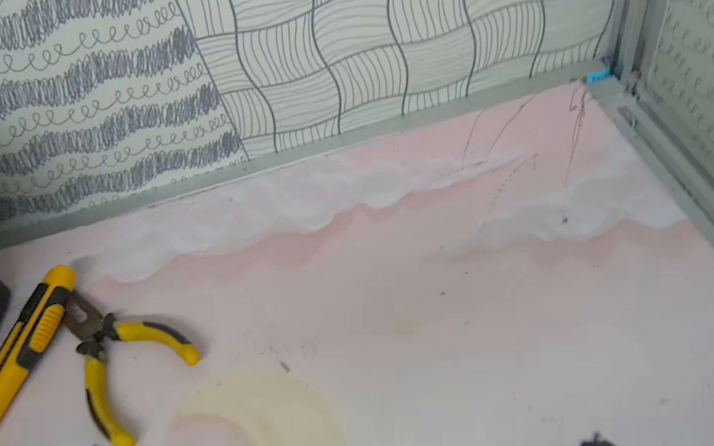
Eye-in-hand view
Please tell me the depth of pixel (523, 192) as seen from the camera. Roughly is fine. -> 426 millimetres.
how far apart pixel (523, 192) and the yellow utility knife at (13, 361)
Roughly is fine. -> 424 millimetres.
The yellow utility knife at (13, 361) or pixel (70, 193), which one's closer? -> The yellow utility knife at (13, 361).
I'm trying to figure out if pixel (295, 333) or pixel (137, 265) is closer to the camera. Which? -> Pixel (295, 333).
